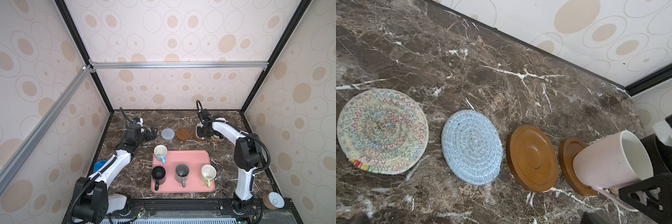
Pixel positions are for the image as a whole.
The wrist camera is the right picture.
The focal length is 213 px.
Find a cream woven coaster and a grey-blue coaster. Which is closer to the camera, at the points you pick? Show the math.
Cream woven coaster: pixel (382, 131), depth ≈ 26.2 cm
Grey-blue coaster: pixel (472, 147), depth ≈ 31.9 cm
Compare the depths: 26.2 < 31.9
Closer to the camera: cream woven coaster
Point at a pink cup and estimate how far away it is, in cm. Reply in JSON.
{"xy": [608, 166], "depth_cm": 34.6}
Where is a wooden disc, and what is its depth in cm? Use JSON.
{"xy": [531, 157], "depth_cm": 36.8}
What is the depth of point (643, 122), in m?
0.741
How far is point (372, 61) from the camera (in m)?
0.301
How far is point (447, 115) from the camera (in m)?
0.328
